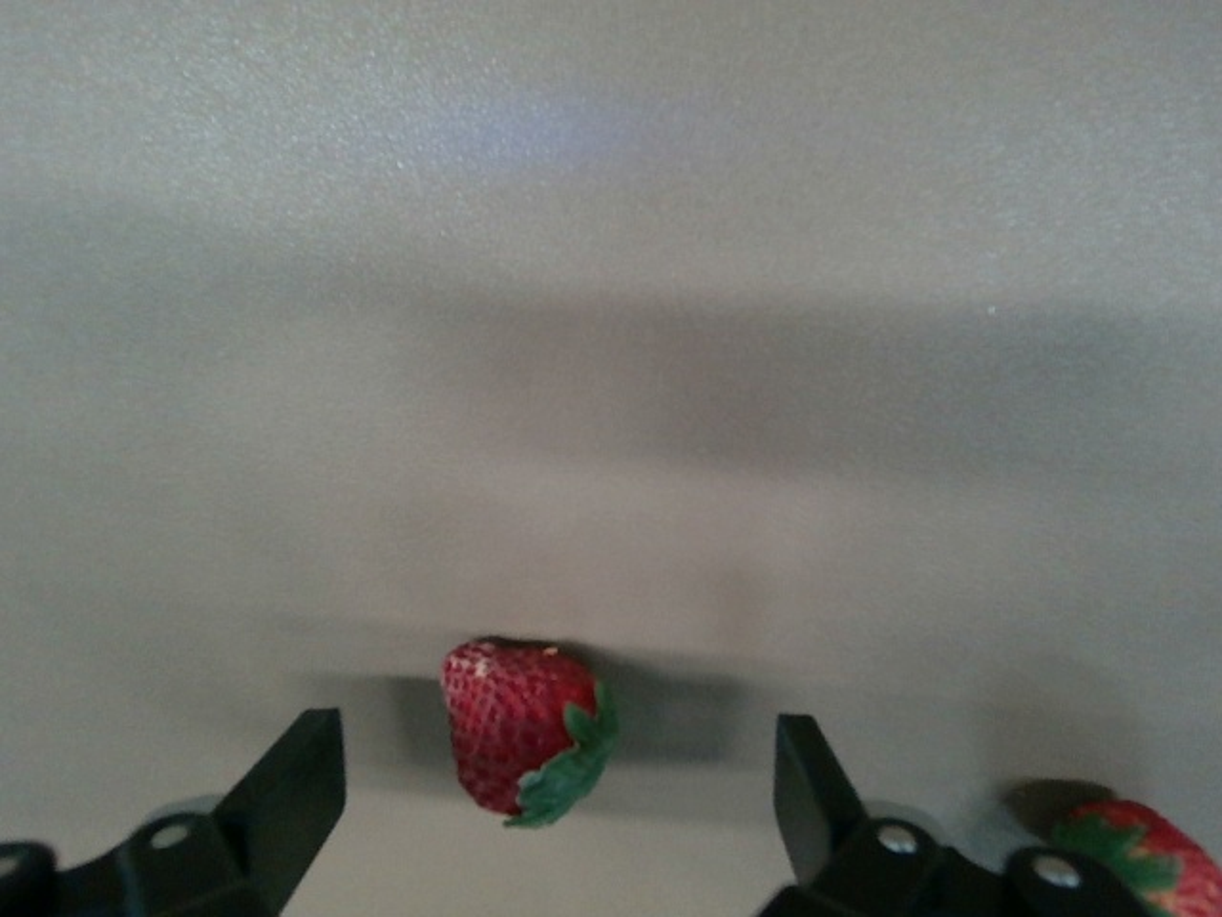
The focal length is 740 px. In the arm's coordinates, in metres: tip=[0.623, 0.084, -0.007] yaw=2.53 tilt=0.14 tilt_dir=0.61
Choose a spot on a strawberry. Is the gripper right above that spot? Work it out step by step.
Strawberry: pixel (531, 717)
Spot straight below the gripper: (567, 730)
Offset right in the picture: about -0.003 m
Offset up in the picture: about 0.019 m
Picture right, in the arm's axes = (cos(yaw), sin(yaw)) = (cos(2.53), sin(2.53)) = (-0.819, 0.574)
Picture up, in the arm's axes = (-sin(yaw), cos(yaw)) = (-0.574, -0.819)
Move = offset right * picture right + offset up * picture up = -0.003 * (-0.819, 0.574) + 0.019 * (-0.574, -0.819) = (-0.008, -0.017) m
New position = tip + move = (0.623, 0.084) + (-0.008, -0.017) = (0.615, 0.067) m
Length of the move = sqrt((-0.008)^2 + (-0.017)^2) = 0.019 m
Lined up (within 0.02 m)? 0.019 < 0.02, so yes
